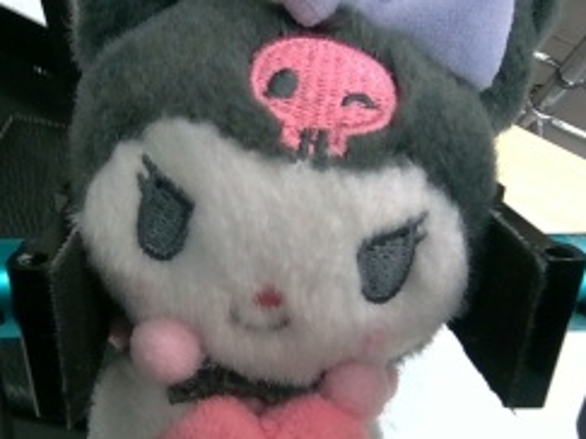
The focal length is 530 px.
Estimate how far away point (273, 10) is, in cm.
8.0
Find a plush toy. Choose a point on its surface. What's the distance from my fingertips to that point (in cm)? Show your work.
Where the fingertips would meet: pixel (272, 266), depth: about 11.2 cm
Plush toy: pixel (283, 133), depth: about 7.2 cm
Ahead = object depth - fingertip depth = 7.2 - 11.2 = -4.0 cm
Right of the fingertips: about -0.2 cm
Down from the fingertips: about -2.1 cm
Straight-line distance = sqrt(ahead^2 + right^2 + down^2) = sqrt((-4.0)^2 + (-0.2)^2 + (-2.1)^2) = 4.5 cm
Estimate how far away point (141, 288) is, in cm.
7.9
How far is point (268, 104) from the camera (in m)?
0.07
